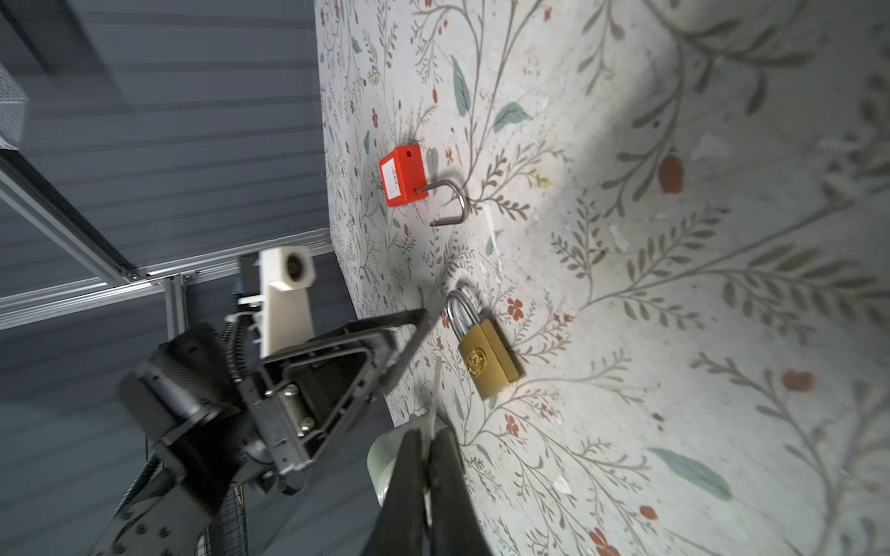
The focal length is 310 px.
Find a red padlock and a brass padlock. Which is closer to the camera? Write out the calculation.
Red padlock: pixel (403, 174), depth ≈ 23.8 cm
Brass padlock: pixel (492, 369), depth ≈ 19.3 cm
Comparison: 19.3 < 23.8
Answer: brass padlock
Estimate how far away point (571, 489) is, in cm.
17.6
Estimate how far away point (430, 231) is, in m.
0.26
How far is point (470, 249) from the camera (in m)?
0.21
